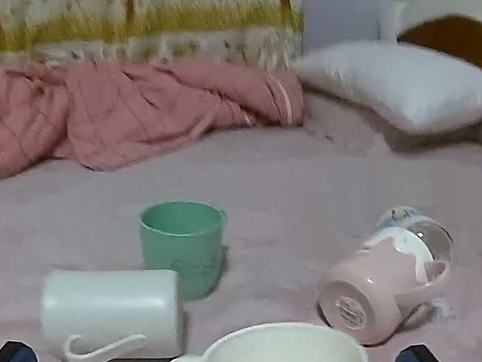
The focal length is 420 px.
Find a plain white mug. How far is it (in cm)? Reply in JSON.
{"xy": [112, 314], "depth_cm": 32.1}
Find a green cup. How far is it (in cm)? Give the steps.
Location: (184, 246)
Edges: (141, 251), (225, 251)
Span in pixels = 225 − 141 = 84 px
Real span ≈ 9.1 cm
Depth = focal length × real span / span in pixels = 420 × 9.1 / 84 = 45.5 cm
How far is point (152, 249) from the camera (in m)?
0.436
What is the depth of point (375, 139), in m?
1.016
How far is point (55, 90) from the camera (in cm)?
109.9
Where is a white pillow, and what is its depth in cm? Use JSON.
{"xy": [407, 87], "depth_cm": 87.5}
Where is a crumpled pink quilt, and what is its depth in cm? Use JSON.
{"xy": [51, 128], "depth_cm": 103.8}
